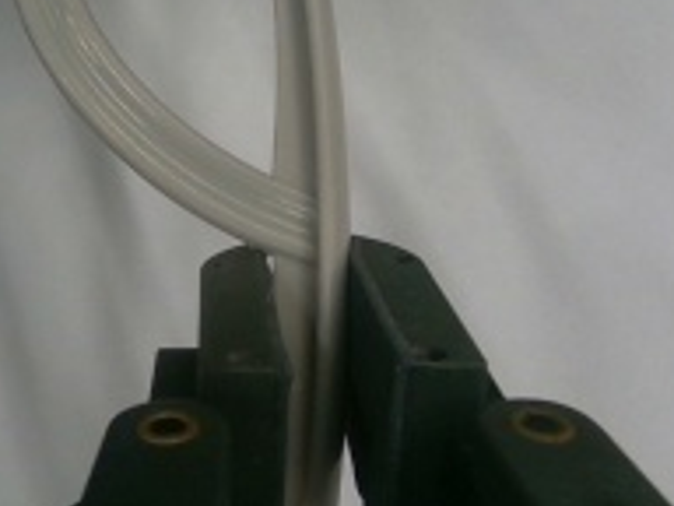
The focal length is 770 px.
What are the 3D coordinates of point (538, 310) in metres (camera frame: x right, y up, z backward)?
(0.058, -0.017, -0.233)

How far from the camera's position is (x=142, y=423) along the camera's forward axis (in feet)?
0.214

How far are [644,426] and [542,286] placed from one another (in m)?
0.047

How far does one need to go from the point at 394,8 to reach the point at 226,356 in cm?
23.3

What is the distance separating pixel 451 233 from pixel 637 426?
75mm

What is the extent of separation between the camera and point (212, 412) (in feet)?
0.220

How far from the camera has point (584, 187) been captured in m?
0.254

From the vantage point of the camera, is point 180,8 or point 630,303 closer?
point 630,303

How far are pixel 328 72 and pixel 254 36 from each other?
0.611ft

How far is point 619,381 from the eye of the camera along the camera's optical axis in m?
0.226

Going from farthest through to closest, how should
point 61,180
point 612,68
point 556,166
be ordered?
point 612,68
point 556,166
point 61,180

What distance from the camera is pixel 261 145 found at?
0.249 m

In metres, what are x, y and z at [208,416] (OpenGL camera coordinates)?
(-0.011, -0.014, -0.067)

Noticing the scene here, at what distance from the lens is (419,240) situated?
0.787ft

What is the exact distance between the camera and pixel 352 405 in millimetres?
86

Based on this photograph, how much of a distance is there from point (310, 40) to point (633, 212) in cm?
18.4

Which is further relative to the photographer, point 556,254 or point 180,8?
point 180,8

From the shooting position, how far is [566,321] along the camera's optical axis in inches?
9.14

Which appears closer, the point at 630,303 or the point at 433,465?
the point at 433,465

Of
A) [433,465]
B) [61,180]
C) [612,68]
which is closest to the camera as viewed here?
[433,465]

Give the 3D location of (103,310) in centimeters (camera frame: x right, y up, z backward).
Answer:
(-6.9, -1.7, -21.7)

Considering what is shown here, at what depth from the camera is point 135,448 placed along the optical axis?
0.203ft

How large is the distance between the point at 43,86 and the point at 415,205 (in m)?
0.131
